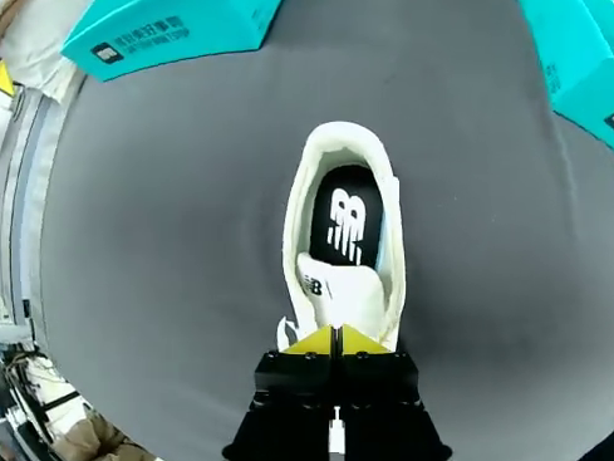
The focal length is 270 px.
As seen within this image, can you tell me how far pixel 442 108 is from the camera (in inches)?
9.30

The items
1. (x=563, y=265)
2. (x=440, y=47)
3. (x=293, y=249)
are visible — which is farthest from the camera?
(x=440, y=47)

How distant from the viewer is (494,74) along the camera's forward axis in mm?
225

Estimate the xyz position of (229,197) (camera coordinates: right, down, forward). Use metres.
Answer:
(-0.083, -0.034, 0.270)

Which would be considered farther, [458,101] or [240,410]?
[240,410]

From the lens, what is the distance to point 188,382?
269 mm

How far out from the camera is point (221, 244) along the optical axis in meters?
0.27

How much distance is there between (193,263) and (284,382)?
0.23m

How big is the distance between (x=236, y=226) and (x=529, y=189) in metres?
0.33

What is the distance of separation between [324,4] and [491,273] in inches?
15.87

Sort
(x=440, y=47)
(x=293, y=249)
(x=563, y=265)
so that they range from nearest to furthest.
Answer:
(x=293, y=249) < (x=563, y=265) < (x=440, y=47)

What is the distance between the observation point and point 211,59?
0.953ft

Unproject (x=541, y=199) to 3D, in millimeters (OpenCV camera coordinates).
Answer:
(264, -36, 210)

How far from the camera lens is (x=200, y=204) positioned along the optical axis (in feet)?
0.91

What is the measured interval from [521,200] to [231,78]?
1.215 feet

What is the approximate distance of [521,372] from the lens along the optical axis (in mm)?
200

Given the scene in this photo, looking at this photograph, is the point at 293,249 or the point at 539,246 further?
the point at 539,246

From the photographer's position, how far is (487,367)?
21.1 cm

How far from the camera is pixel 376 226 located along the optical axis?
0.655 feet

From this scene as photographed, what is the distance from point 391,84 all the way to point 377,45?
0.06 metres

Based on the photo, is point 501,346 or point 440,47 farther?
point 440,47

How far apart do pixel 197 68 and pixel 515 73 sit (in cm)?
43.1

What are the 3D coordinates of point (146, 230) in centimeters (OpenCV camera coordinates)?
(-20.5, 0.0, 29.0)
